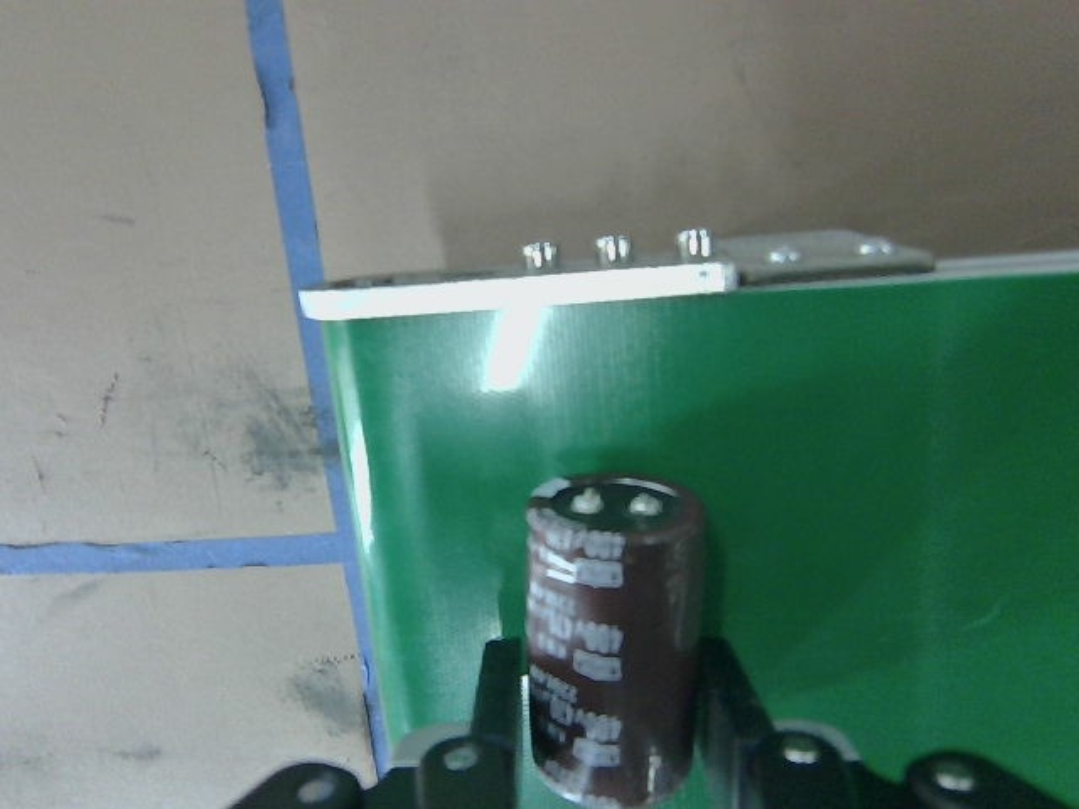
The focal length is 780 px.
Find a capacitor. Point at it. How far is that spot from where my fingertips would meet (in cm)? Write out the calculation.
Where the fingertips would meet: pixel (604, 687), depth ≈ 16.0 cm
Capacitor: pixel (616, 540), depth ≈ 12.8 cm
Forward = object depth - fingertip depth = 12.8 - 16.0 = -3.2 cm
Right of the fingertips ≈ 0.0 cm
Down from the fingertips ≈ -3.6 cm
Total distance = √(forward² + right² + down²) = √((-3.2)² + 0.0² + (-3.6)²) = 4.8 cm
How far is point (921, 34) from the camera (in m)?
0.184
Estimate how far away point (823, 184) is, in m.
0.196
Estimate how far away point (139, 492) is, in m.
0.243
